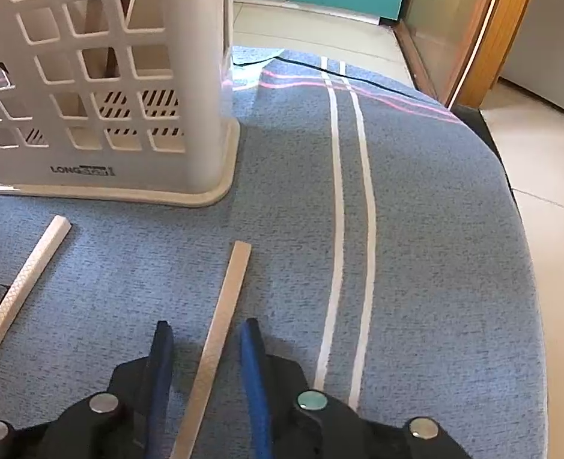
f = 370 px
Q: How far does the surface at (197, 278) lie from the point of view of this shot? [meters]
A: Looks like 0.14m.
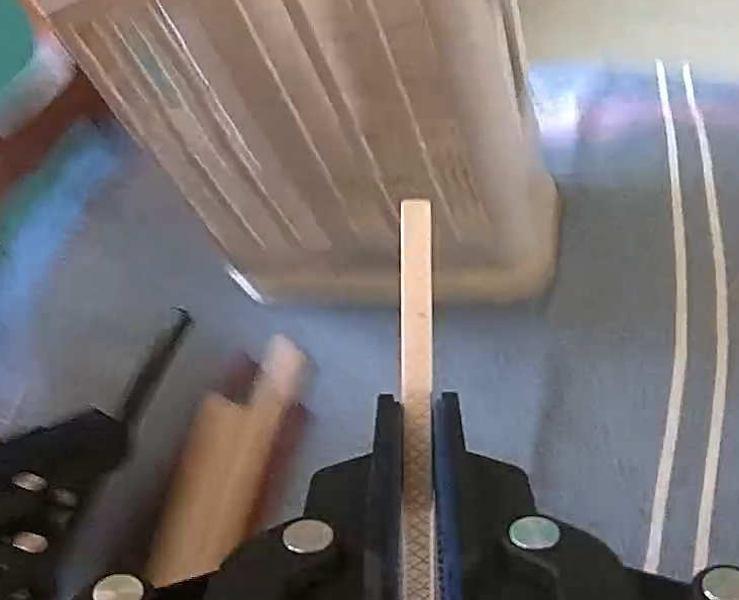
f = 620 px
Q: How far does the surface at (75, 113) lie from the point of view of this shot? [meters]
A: Looks like 0.30m.
